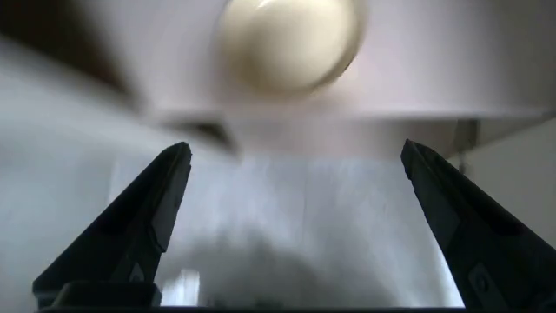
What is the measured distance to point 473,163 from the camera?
1.109 feet

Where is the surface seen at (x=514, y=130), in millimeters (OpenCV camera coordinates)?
(216, -23, 257)

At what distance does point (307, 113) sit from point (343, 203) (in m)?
0.416

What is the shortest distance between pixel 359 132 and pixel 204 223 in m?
0.451

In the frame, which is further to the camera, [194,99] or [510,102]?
[194,99]

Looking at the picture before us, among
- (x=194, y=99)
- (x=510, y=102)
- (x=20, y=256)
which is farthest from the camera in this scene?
(x=20, y=256)

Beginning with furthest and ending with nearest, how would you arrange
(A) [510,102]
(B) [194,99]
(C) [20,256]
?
1. (C) [20,256]
2. (B) [194,99]
3. (A) [510,102]

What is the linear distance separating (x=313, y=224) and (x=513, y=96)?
1.598 feet

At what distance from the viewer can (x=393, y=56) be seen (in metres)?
0.266

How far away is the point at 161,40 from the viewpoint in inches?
12.91

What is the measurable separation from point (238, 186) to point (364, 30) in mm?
512

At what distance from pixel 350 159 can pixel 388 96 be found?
0.273m

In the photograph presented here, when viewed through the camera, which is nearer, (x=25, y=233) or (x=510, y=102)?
(x=510, y=102)

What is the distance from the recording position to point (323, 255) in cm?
65.0

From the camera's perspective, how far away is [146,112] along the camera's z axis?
0.319 meters

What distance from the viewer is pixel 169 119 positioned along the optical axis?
32.1 centimetres

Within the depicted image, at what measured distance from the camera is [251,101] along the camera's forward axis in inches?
11.58

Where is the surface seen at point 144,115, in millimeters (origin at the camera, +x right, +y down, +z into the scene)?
(-149, -46, 319)

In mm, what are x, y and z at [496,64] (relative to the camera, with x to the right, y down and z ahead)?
(188, -78, 243)

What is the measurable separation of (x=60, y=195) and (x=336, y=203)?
63.6cm

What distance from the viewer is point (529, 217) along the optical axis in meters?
0.245

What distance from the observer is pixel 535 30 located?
237mm

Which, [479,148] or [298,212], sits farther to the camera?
[298,212]
